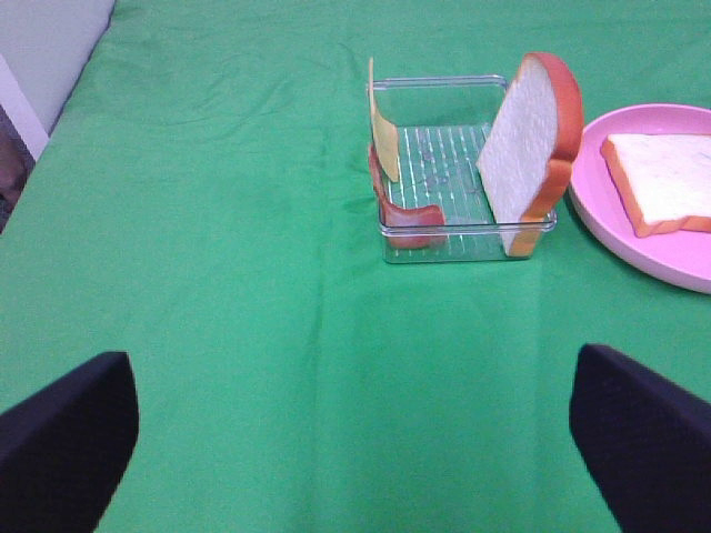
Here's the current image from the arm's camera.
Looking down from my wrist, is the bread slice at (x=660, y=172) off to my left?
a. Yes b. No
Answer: b
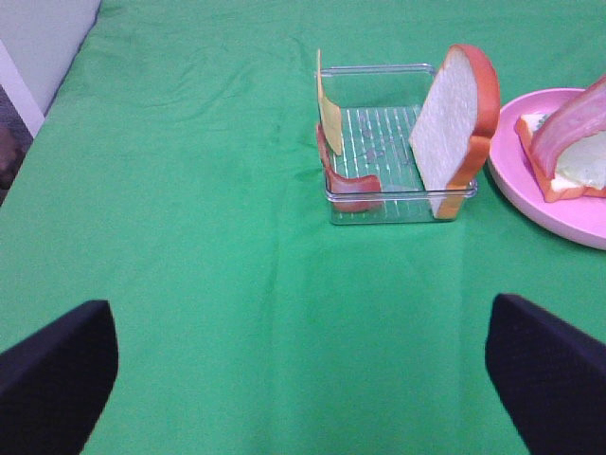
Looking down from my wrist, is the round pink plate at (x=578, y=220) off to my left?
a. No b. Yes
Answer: a
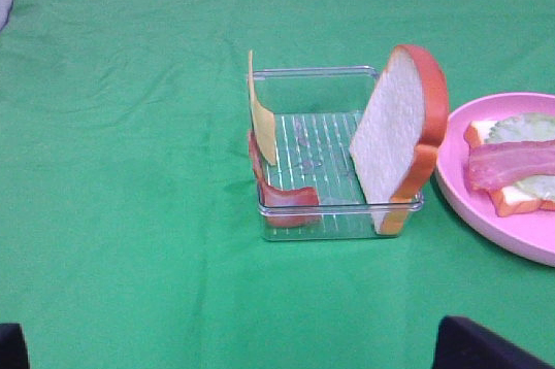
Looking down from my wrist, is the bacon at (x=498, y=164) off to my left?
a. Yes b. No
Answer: b
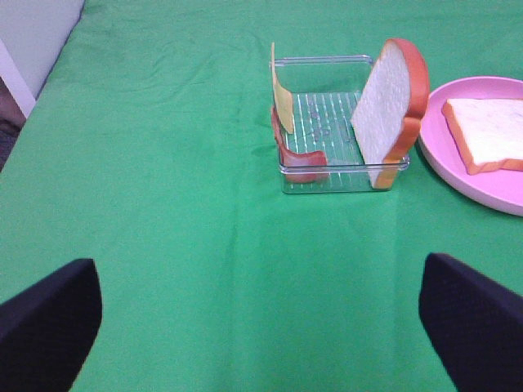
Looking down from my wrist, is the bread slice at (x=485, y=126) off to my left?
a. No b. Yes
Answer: a
